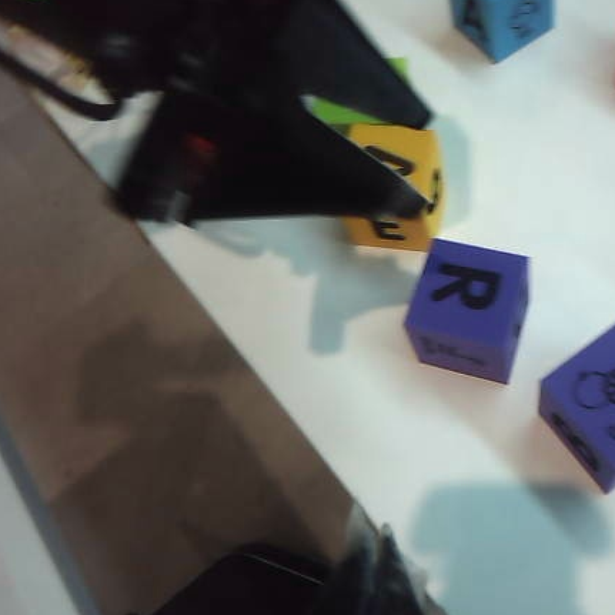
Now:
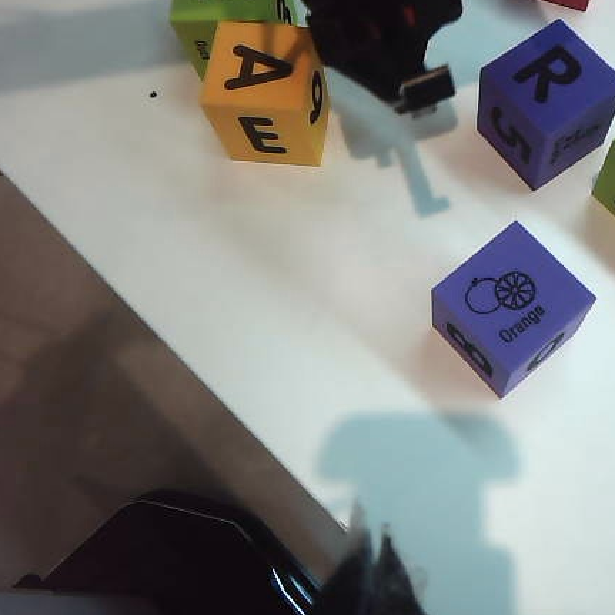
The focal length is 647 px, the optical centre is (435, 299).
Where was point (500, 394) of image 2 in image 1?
[605, 489]
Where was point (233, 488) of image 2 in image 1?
[325, 547]
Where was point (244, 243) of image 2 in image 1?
[362, 322]
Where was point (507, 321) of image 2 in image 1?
out of view
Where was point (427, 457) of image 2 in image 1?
[528, 547]
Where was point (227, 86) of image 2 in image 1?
hidden
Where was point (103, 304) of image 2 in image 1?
[220, 358]
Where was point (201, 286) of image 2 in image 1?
[322, 361]
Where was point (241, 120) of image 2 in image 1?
hidden
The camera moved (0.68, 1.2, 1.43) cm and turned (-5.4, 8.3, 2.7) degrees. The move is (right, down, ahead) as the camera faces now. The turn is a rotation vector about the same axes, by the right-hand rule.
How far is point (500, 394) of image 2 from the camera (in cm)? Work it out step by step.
In image 1: (605, 489)
Lens distortion: small
Without the rotation = (605, 489) rotated by (5.4, -8.3, -2.7) degrees = (512, 414)
Parallax in y = 414 − 394 = 20 px
Pixels from centre = 414 − 299 = 115 px
Depth = (focal length × move down − pixels from centre × move ahead) ÷ parallax = (647 × 1.2 − 115 × 1.43) ÷ 20 = (776.4 − 164.45) ÷ 20 = 611.95 ÷ 20 = 30.6 cm
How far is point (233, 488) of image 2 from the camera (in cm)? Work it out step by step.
In image 1: (325, 547)
Lens distortion: small
Without the rotation = (325, 547) rotated by (5.4, -8.3, -2.7) degrees = (241, 493)
Parallax in x = 241 − 233 = 8 px, too small to triangulate
Depth ≈ 102.6 cm
